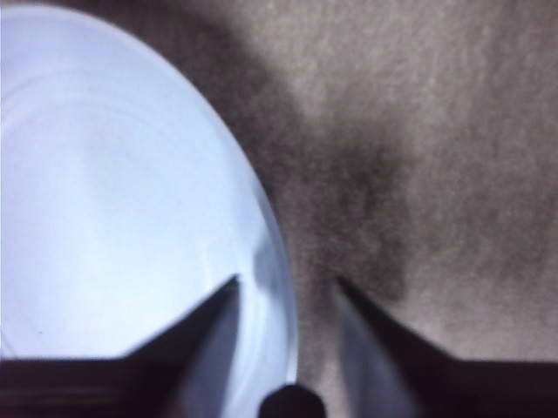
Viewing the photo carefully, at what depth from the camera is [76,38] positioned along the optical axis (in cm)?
13.9

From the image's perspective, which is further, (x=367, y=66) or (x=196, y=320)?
(x=367, y=66)

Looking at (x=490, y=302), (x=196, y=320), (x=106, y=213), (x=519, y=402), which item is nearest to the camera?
(x=519, y=402)

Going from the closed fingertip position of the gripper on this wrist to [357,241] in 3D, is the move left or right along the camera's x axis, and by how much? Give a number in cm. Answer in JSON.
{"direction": "right", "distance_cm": 2.3}

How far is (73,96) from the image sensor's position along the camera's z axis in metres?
0.146

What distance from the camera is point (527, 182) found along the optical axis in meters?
0.111

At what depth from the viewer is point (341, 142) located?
12.7 centimetres

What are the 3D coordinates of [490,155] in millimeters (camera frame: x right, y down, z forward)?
(59, -15, 113)

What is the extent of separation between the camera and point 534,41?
10.5 cm

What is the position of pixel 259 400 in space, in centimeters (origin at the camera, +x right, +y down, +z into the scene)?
(-1.0, 7.1, 14.5)

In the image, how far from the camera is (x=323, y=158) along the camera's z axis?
130 millimetres

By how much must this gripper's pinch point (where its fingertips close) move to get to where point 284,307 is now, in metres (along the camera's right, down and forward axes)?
(-0.001, 0.006, 0.016)

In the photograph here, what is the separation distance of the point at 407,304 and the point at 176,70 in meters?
0.114

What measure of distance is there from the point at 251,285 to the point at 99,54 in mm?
98

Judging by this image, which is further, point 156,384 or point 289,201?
point 289,201

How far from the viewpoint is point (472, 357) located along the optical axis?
0.125m

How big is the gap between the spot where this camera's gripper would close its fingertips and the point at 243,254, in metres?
0.027

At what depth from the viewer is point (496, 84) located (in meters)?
0.110

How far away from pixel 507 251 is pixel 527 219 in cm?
1.1

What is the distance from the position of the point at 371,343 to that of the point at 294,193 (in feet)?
0.199

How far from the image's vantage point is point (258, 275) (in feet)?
0.460

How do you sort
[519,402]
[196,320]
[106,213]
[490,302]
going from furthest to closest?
[106,213] > [490,302] > [196,320] > [519,402]

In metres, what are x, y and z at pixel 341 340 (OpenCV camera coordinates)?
(0.016, 0.039, 0.117)

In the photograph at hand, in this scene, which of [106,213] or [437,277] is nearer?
[437,277]

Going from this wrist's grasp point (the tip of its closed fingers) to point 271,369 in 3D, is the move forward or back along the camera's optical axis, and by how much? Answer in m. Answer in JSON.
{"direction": "forward", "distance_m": 0.020}

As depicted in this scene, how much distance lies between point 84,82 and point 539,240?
0.521 feet

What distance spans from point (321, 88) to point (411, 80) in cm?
2.7
